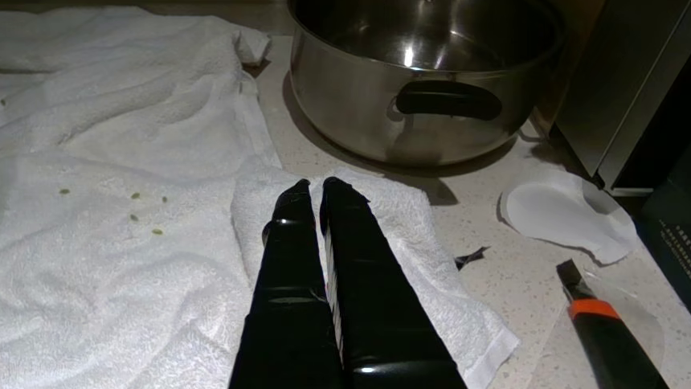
estimated 3D distance, pixel x=120, y=2 to pixel x=497, y=380 (cm): 61.0
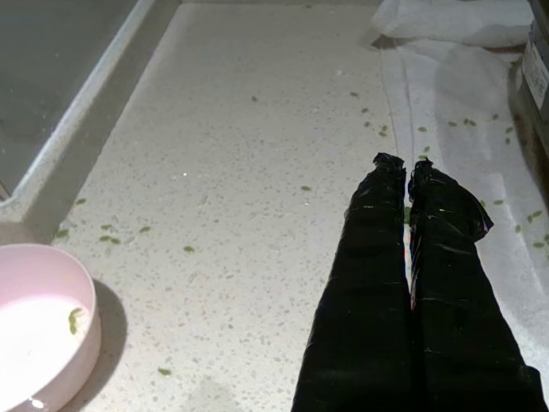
estimated 3D distance, pixel x=29, y=314 to pixel x=340, y=127 (cm): 25.9
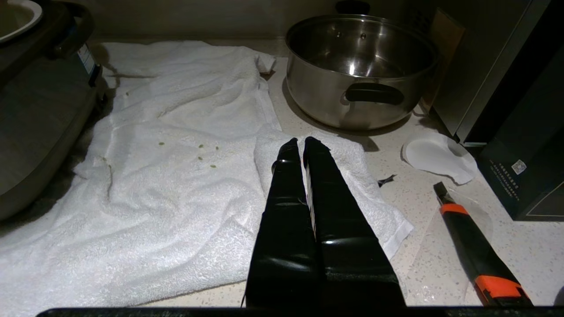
estimated 3D distance, pixel x=470, y=214 to pixel x=99, y=295 (cm): 43.1
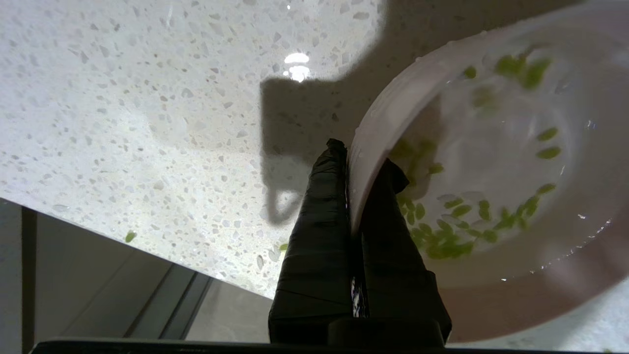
estimated 3D distance, pixel x=311, y=135 to pixel x=324, y=259 (cm): 8.2
